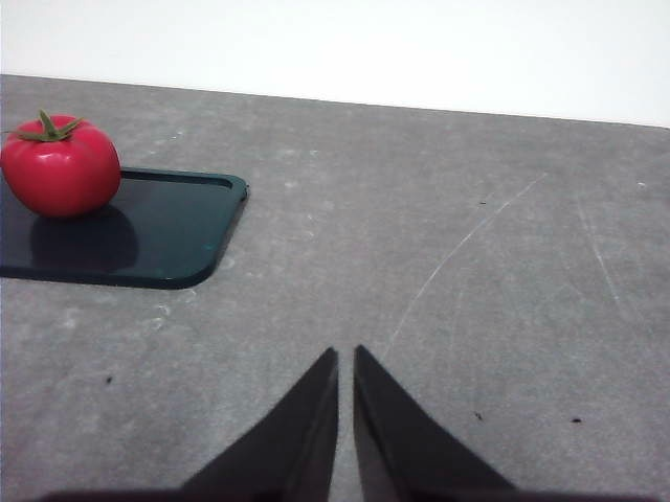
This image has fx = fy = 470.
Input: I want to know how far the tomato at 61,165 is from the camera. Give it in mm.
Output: Looks like 331 mm.
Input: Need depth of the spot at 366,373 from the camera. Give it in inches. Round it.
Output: It's roughly 4 in from the lens.
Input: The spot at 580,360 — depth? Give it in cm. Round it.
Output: Close to 29 cm.
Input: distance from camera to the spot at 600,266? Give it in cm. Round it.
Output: It's about 38 cm away.
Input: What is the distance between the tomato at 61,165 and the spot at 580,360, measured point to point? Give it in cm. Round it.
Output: The distance is about 37 cm.
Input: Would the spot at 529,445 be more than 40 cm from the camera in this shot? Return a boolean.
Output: False
